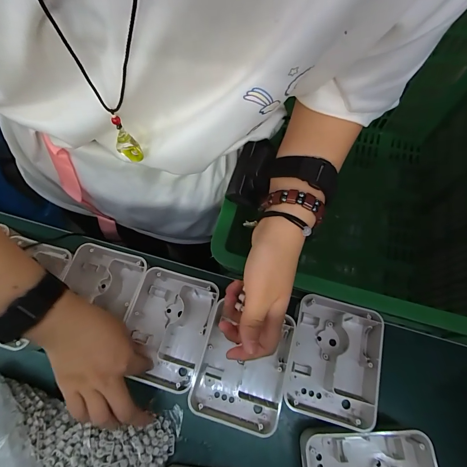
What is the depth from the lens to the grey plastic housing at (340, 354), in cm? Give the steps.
Edges: (349, 304), (327, 422)
Actual size across the view: about 14.4 cm
Size in the image = sqrt((349 - 327)^2 + (422 - 304)^2) = 120 px
Focal length: about 300 px
Depth = focal length * actual size / size in the image = 300 * 14.4 / 120 = 36.0 cm
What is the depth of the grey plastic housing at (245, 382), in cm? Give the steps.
Edges: (289, 315), (258, 437)
Actual size across the view: about 14.9 cm
Size in the image = sqrt((289 - 258)^2 + (437 - 315)^2) = 126 px
Depth = focal length * actual size / size in the image = 300 * 14.9 / 126 = 35.5 cm
